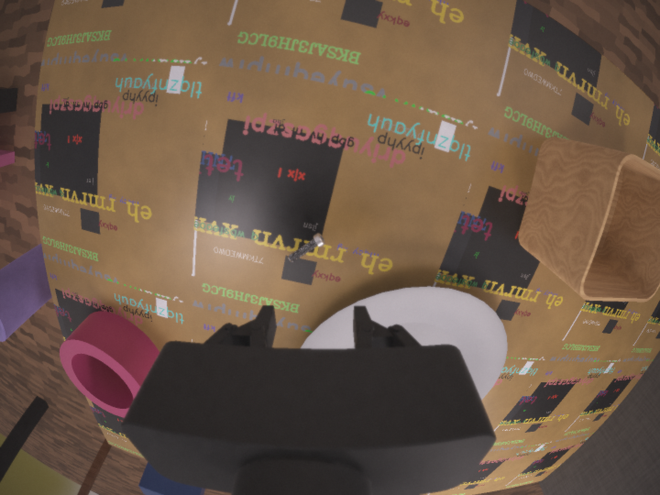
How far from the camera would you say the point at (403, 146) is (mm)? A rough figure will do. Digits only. 196
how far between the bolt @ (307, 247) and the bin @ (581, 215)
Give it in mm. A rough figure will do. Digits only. 185
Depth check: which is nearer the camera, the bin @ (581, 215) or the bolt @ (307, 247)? bin
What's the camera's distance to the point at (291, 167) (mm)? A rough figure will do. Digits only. 202
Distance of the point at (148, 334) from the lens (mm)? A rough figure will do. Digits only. 261
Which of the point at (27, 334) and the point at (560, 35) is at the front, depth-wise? point at (560, 35)
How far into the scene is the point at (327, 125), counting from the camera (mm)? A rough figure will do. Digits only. 191
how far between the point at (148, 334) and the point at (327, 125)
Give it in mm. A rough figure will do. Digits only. 248
